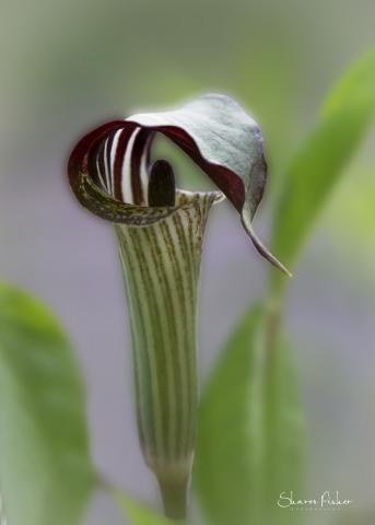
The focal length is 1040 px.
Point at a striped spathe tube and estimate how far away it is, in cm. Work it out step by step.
Position in the image: (170, 252)
Edge pixels: (166, 514), (173, 111)
Size in pixels = √((173 - 166)² + (514 - 111)²) = 403 px
Real size ≈ 9.4 cm
Depth = focal length · real size / size in pixels = 1040 · 9.4 / 403 = 24.3 cm
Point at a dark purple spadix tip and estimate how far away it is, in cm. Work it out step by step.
Position in the image: (162, 185)
Edge pixels: (161, 207), (162, 160)
Size in pixels = √((162 - 161)² + (207 - 160)²) = 47 px
Real size ≈ 1.1 cm
Depth = focal length · real size / size in pixels = 1040 · 1.1 / 47 = 24.3 cm
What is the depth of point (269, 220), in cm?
26.5
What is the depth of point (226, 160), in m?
0.212
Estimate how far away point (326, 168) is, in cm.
26.3
